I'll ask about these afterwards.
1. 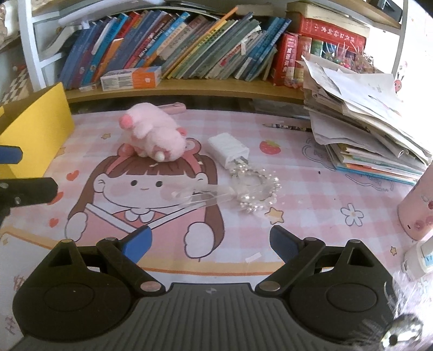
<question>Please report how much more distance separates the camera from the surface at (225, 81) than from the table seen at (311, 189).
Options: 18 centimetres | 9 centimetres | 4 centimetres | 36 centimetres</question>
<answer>18 centimetres</answer>
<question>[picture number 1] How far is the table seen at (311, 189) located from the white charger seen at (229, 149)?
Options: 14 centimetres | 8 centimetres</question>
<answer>14 centimetres</answer>
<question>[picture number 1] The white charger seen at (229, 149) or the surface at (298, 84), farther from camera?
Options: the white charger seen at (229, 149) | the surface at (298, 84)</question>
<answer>the surface at (298, 84)</answer>
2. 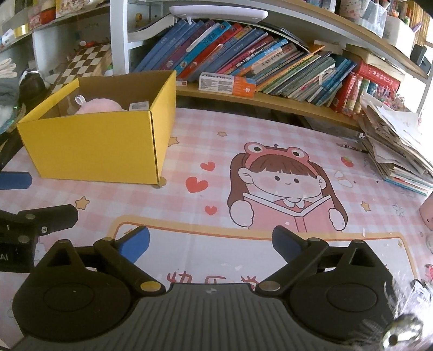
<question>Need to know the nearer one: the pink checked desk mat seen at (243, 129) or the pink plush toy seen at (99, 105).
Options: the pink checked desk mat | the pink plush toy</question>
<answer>the pink plush toy</answer>
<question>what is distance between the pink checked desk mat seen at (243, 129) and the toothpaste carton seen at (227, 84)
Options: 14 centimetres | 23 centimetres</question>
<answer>14 centimetres</answer>
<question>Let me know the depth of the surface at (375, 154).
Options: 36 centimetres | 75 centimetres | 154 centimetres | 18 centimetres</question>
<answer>36 centimetres</answer>
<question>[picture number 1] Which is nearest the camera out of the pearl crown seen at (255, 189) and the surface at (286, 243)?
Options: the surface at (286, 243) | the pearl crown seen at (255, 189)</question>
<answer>the surface at (286, 243)</answer>
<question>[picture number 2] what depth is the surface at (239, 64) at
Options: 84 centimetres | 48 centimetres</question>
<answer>48 centimetres</answer>
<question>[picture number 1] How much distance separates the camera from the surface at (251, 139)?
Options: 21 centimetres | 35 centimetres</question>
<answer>35 centimetres</answer>
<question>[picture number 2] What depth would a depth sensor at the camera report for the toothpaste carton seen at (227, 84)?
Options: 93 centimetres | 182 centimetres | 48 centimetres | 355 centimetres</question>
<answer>48 centimetres</answer>
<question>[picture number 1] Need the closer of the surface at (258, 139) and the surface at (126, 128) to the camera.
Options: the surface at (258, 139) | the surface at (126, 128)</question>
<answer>the surface at (126, 128)</answer>
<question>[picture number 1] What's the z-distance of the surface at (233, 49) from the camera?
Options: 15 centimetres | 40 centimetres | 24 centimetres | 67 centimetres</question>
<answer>40 centimetres</answer>
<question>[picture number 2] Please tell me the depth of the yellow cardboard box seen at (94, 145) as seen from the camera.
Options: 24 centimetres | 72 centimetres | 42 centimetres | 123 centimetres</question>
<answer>24 centimetres</answer>
